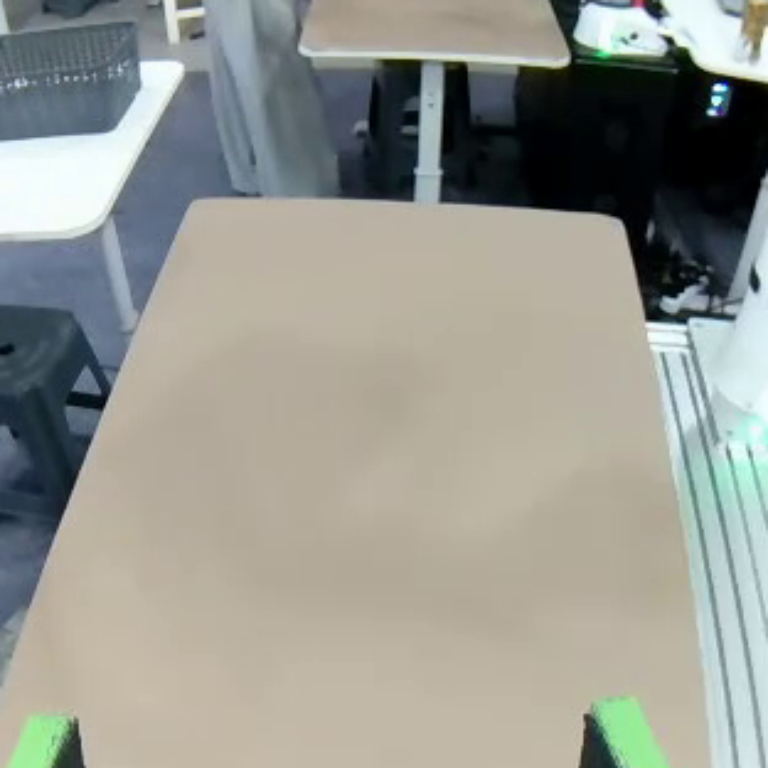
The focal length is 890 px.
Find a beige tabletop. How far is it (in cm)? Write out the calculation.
Pixel: (360, 498)
Edge pixels: (28, 632), (695, 616)
Apparent span = sqrt((695 - 28)^2 + (632 - 616)^2) = 667 px
Physical span ≈ 59.4 cm
Depth = focal length * physical span / apparent span = 890 * 59.4 / 667 = 79.3 cm
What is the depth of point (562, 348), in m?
0.976
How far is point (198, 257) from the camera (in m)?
1.110
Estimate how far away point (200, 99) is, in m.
3.362
